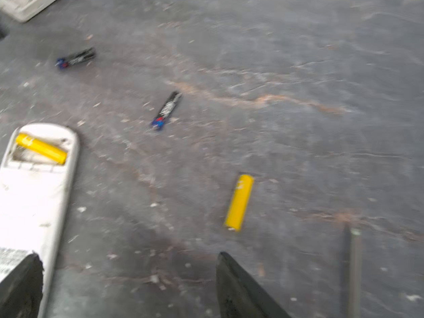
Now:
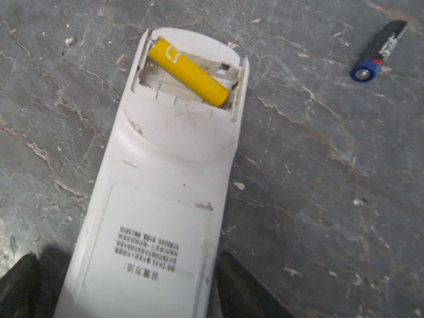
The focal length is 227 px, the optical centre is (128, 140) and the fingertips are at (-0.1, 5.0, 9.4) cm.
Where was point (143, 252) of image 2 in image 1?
[5, 259]
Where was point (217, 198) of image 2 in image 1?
[54, 219]
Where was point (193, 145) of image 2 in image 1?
[39, 190]
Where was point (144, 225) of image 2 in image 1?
[7, 243]
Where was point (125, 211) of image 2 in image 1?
out of view
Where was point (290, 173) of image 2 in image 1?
[113, 195]
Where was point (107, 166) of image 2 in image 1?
out of view
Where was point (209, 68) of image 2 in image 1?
[55, 143]
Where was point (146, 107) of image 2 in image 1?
[12, 174]
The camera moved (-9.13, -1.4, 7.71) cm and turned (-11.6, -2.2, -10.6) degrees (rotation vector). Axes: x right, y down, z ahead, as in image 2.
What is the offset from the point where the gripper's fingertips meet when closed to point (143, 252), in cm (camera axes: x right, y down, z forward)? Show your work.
Same point in image 1: (5, 259)
Lens distortion: small
With the camera's turn undone = (5, 259) rotated by (11.6, 2.2, 10.6) degrees = (10, 183)
Parallax in x = 10 - 143 = -133 px
Pixels from centre = 10 - 128 = -118 px
Depth = (focal length × move right - pixels from centre × move ahead) / parallax = (227 × (-9.13) - (-118) × 7.71) / (-133) = (-2072.51 - (-909.78)) / (-133) = -1162.73 / (-133) = 8.7 cm
Right of the camera ≈ 0.6 cm
Down from the camera ≈ 4.0 cm
Offset = (right, down, depth) - fingertips = (0.6, 4.0, 8.7) - (-0.1, 5.0, 9.4) = (0.7, -1.0, -0.7) cm
Between the fingers? maybe
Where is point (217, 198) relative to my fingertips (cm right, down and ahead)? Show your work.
Same point in image 1: (54, 219)
Lens distortion: small
With the camera's turn undone = (54, 219) rotated by (11.6, 2.2, 10.6) degrees = (58, 157)
Parallax in x = 58 - 217 = -159 px
Pixels from centre = 58 - 128 = -70 px
Depth = (focal length × move right - pixels from centre × move ahead) / parallax = (227 × (-9.13) - (-70) × 7.71) / (-159) = (-2072.51 - (-539.7)) / (-159) = -1532.81 / (-159) = 9.6 cm
Right of the camera ≈ 3.8 cm
Down from the camera ≈ 2.3 cm
Offset = (right, down, depth) - fingertips = (3.8, 2.3, 9.6) - (-0.1, 5.0, 9.4) = (3.9, -2.7, 0.2) cm
Between the fingers? no
